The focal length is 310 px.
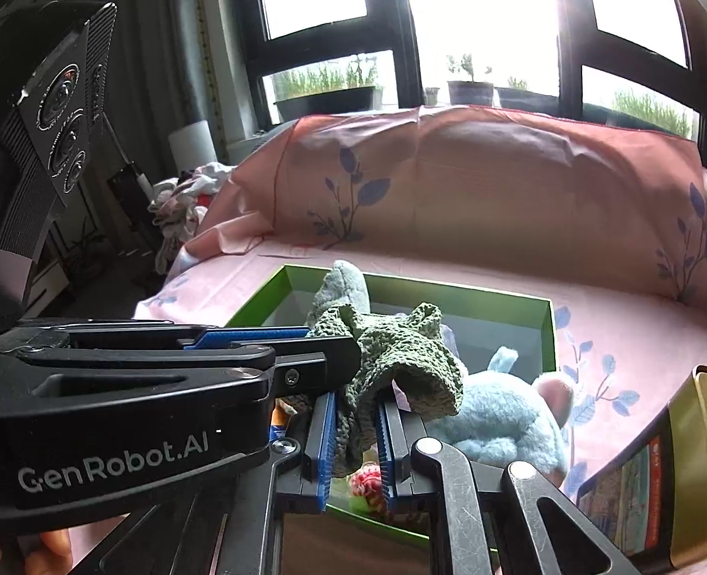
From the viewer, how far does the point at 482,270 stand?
39.8 cm

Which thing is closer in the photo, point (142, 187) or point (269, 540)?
point (269, 540)

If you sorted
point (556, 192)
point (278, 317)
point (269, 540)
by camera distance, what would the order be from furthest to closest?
point (556, 192) > point (278, 317) > point (269, 540)

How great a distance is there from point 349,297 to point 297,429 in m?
0.168

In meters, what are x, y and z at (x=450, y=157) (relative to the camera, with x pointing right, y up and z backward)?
(0.145, 0.199, -0.421)

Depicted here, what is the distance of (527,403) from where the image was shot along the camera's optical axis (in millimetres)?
127

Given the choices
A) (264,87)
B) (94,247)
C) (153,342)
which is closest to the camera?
(153,342)

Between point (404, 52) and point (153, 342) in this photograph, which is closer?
point (153, 342)

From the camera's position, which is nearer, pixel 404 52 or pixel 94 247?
pixel 404 52

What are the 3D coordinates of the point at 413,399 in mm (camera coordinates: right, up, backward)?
(22, -41, -108)

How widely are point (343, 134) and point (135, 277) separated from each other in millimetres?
1655

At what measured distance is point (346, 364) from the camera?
0.364 feet

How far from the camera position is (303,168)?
20.87 inches

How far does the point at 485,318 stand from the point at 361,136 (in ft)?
1.232

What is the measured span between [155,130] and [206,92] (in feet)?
1.194

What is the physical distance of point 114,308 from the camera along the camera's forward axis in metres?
1.281

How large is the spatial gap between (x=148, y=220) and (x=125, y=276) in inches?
30.12

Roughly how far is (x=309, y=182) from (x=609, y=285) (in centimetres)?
52.4

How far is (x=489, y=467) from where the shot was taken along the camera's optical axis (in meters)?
0.068

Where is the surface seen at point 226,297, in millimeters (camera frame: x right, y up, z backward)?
(-184, -13, -418)

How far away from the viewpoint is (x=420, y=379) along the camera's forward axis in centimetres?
10.6

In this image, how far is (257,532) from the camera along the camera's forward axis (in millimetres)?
43

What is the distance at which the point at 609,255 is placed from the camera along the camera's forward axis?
333 mm
